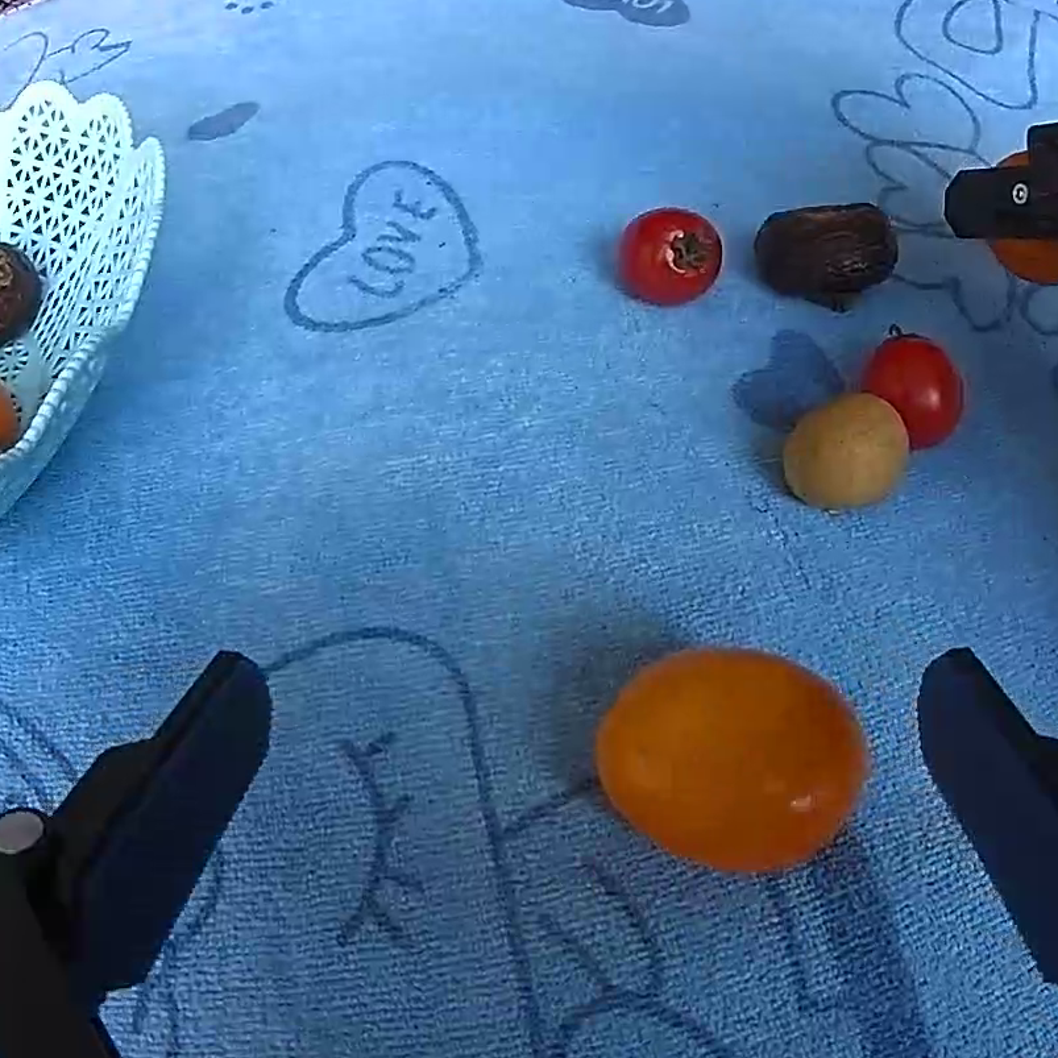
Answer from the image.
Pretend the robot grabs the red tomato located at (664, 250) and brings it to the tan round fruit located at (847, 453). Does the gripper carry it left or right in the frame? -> right
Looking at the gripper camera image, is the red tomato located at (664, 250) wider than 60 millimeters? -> No
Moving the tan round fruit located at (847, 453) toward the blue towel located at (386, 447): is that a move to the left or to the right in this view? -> left
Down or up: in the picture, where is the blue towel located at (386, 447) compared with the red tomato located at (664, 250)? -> down
